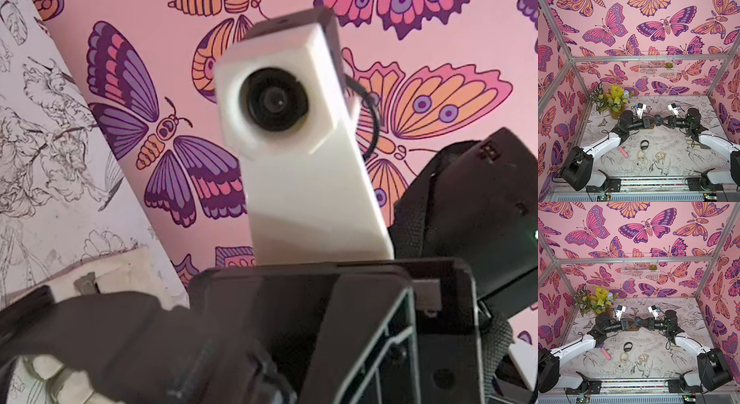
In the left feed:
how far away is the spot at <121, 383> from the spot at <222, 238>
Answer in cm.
approximately 62.7 cm
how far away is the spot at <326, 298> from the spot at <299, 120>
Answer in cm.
approximately 5.4 cm
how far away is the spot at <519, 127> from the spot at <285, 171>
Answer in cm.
approximately 52.9 cm
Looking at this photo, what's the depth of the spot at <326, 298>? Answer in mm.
approximately 164 mm
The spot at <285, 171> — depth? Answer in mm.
approximately 170 mm
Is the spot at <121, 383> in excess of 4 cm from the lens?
yep
